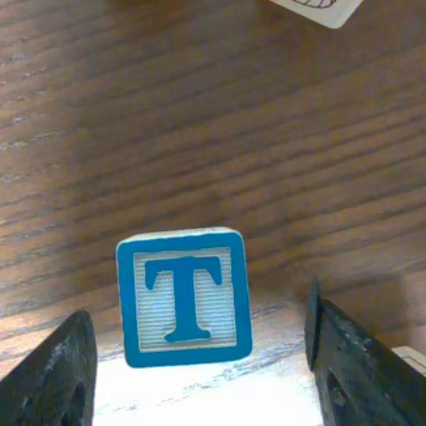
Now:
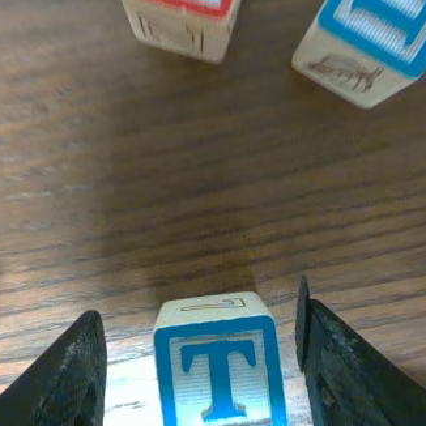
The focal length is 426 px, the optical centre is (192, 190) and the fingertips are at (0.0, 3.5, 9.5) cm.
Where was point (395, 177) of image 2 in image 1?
[370, 95]
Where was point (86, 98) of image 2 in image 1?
[50, 44]
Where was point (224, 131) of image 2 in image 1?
[194, 65]
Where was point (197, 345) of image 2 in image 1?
[162, 261]
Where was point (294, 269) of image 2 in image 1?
[278, 197]
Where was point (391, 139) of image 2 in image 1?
[362, 59]
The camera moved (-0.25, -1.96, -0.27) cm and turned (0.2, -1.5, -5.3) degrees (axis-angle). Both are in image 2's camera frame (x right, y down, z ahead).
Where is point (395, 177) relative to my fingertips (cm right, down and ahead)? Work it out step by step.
Same point in image 1: (370, 95)
Lens distortion: small
Corrected for the turn = (370, 95) rotated by (-0.2, 1.5, 5.3) degrees = (391, 113)
Shift in y = 113 - 177 = -64 px
Pixels from centre = 113 - 190 = -77 px
Depth = (focal length * move down - pixels from centre * move ahead) / shift = (426 * (-1.96) - (-77) * (-0.27)) / (-64) = (-834.96 - 20.79) / (-64) = -855.75 / (-64) = 13.4 cm
Right of the camera = (x - centre x) * depth / focal length = (395 - 192) * 13.4 / 426 = 6.4 cm
Down from the camera = (y - centre y) * depth / focal length = (177 - 190) * 13.4 / 426 = -0.4 cm
From the fingertips = (right, down, depth) - fingertips = (6.4, -0.4, 13.4) - (0.0, 3.5, 9.5) = (6.4, -3.9, 3.9) cm
Is that point where the fingertips would close? no
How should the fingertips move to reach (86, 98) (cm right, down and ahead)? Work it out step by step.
Same point in image 1: (50, 44)
Lens distortion: small
Corrected for the turn = (50, 44) rotated by (-0.2, 1.5, 5.3) degrees = (76, 35)
Shift in y = 35 - 98 = -63 px
Pixels from centre = 35 - 190 = -155 px
Depth = (focal length * move down - pixels from centre * move ahead) / shift = (426 * (-1.96) - (-155) * (-0.27)) / (-63) = (-834.96 - 41.85) / (-63) = -876.81 / (-63) = 13.9 cm
Right of the camera = (x - centre x) * depth / focal length = (86 - 192) * 13.9 / 426 = -3.5 cm
Down from the camera = (y - centre y) * depth / focal length = (98 - 190) * 13.9 / 426 = -3.0 cm
From the fingertips = (right, down, depth) - fingertips = (-3.5, -3.0, 13.9) - (0.0, 3.5, 9.5) = (-3.5, -6.5, 4.4) cm
Is that point where the fingertips would close? no
